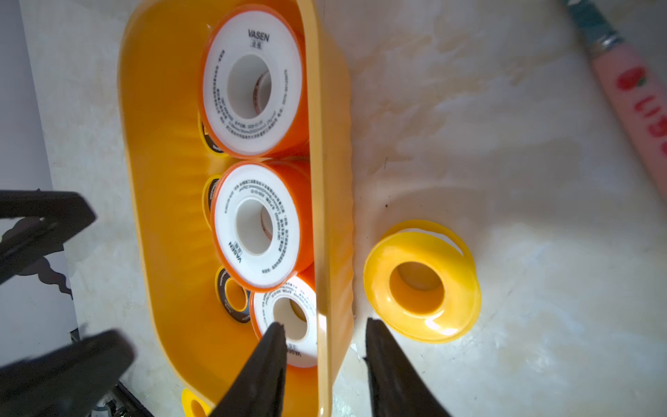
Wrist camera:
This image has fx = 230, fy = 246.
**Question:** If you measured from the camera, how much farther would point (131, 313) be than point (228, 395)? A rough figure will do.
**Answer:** About 31 cm.

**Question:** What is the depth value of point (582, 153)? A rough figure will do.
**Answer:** About 10 cm.

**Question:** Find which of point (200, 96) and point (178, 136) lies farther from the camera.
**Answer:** Point (178, 136).

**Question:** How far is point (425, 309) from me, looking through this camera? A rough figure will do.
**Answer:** About 13 cm.

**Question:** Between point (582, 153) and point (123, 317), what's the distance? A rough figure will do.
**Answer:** About 58 cm.

